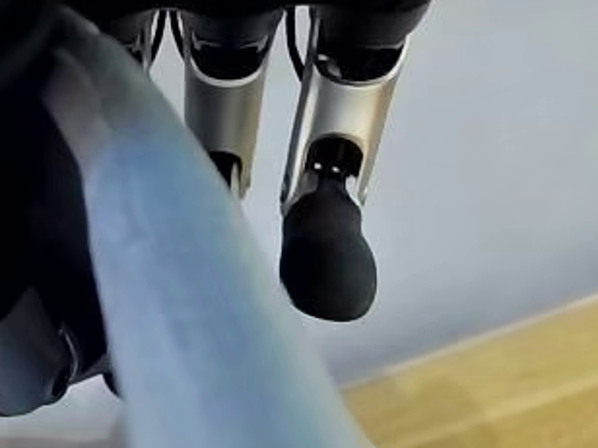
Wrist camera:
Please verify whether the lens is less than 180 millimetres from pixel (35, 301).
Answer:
Yep
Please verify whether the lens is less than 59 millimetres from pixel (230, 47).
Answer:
Nope
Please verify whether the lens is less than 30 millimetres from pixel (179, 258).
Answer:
Nope
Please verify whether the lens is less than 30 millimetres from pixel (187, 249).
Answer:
Nope
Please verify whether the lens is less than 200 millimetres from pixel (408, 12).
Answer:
Yep
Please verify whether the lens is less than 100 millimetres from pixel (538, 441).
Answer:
Nope
